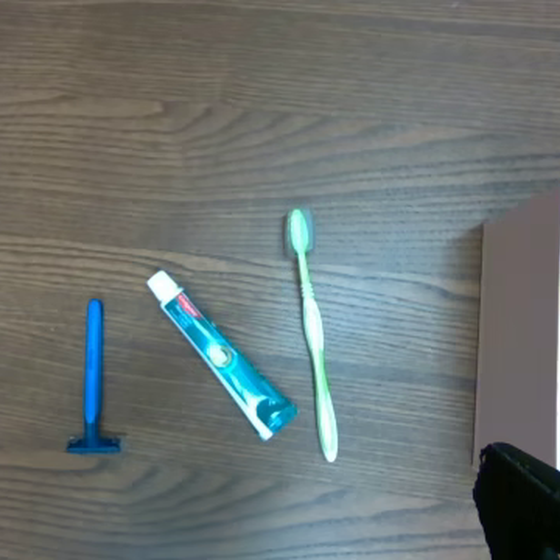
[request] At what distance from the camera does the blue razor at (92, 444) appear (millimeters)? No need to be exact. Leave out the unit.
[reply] 369
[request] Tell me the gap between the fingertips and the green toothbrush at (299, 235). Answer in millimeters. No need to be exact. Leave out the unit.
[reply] 291
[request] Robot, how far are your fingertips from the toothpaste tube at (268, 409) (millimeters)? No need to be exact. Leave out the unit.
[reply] 282
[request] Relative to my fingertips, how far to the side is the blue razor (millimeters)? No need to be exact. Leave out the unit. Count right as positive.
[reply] -103
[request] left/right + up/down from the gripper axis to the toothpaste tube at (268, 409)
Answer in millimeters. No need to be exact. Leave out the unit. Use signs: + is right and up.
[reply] 26, -175
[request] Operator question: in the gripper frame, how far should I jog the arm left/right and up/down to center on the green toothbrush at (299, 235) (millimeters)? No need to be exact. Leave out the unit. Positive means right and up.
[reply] 49, -62
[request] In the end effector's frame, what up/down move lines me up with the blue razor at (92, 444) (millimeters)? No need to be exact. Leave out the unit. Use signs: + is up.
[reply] -197
